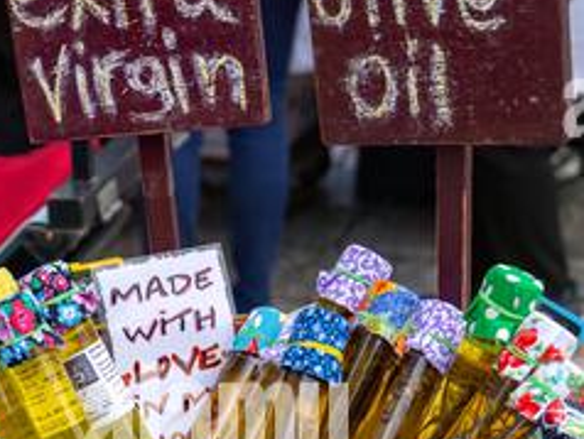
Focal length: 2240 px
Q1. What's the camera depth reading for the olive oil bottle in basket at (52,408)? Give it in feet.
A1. roughly 4.7 feet

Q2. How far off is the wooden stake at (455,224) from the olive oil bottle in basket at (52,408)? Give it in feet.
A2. roughly 1.0 feet

